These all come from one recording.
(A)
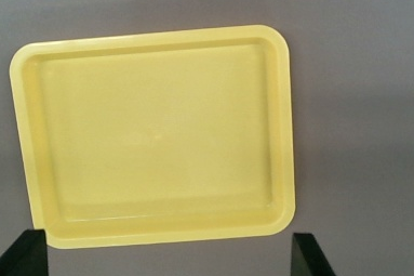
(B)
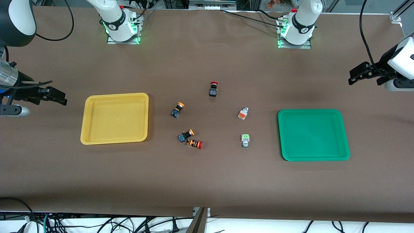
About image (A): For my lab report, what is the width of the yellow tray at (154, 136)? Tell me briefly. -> My estimate is 33.3 cm.
